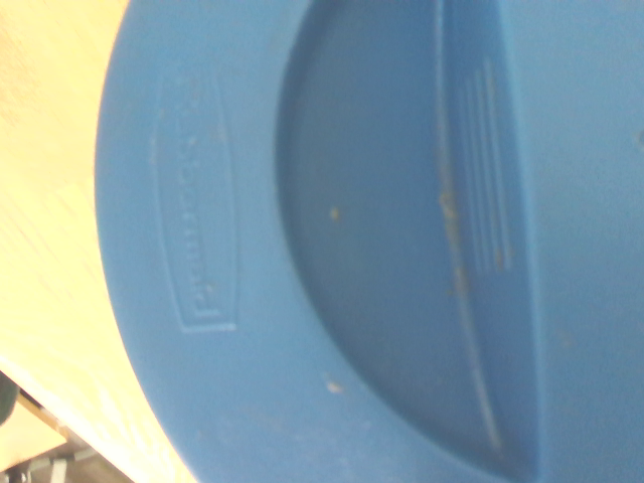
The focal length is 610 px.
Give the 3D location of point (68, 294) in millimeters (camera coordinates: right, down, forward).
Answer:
(-168, 38, 406)

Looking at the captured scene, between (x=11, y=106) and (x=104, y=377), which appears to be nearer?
(x=11, y=106)

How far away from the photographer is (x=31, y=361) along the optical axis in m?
0.439

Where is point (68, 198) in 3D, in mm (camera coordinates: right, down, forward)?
(-149, -22, 360)

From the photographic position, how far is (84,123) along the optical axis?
33.3 centimetres

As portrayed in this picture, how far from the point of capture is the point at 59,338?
1.410ft

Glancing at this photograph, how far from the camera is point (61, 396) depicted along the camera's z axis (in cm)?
47.1

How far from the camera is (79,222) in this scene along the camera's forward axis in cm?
37.2

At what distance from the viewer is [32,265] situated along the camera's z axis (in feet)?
1.264

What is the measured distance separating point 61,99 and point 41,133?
0.024 m

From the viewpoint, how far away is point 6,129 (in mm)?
327

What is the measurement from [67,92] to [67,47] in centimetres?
2.4

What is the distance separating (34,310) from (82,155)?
0.128 m

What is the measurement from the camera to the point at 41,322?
1.368ft

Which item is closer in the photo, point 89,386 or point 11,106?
point 11,106

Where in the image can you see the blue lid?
[352,243]

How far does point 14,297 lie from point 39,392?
10.3 centimetres
